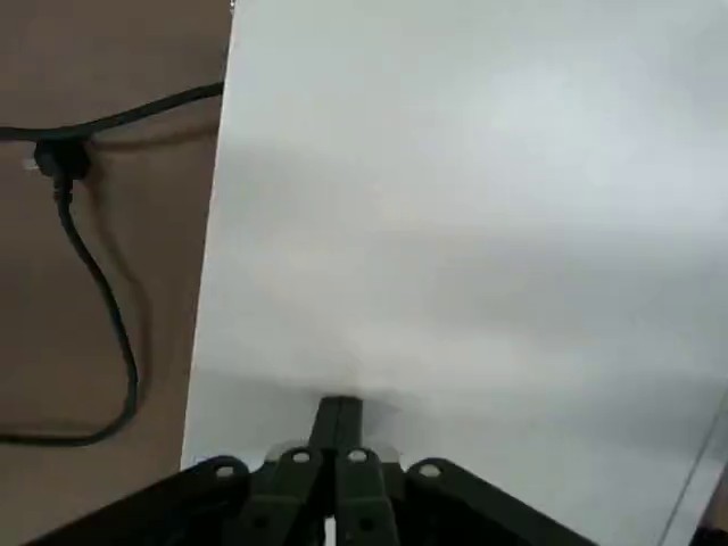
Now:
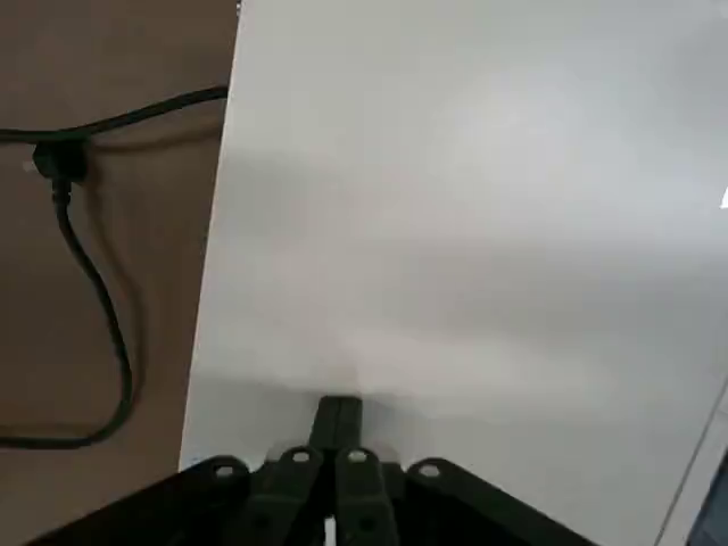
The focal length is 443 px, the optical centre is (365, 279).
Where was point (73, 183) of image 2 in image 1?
[75, 181]
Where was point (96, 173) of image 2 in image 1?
[97, 171]
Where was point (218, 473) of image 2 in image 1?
on the gripper
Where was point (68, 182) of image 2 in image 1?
[70, 180]
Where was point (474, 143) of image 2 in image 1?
[481, 138]
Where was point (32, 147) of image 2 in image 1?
[33, 145]
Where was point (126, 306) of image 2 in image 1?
[130, 303]
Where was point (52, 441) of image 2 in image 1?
[59, 438]
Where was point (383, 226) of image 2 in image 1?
[392, 221]
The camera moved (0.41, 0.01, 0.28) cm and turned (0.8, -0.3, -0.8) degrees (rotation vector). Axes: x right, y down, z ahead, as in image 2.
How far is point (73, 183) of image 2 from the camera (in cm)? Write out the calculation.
Match in image 1: (75, 181)
Lens distortion: small
Without the rotation = (75, 181) rotated by (-0.8, 0.3, 0.8) degrees = (81, 184)
Disparity in x = 81 - 73 = 8 px, too small to triangulate
Estimated depth ~ 33.9 cm
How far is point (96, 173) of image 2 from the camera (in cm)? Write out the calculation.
Match in image 1: (97, 171)
Lens distortion: small
Without the rotation = (97, 171) rotated by (-0.8, 0.3, 0.8) degrees = (103, 174)
Disparity in x = 103 - 96 = 7 px, too small to triangulate
Estimated depth ~ 33.7 cm
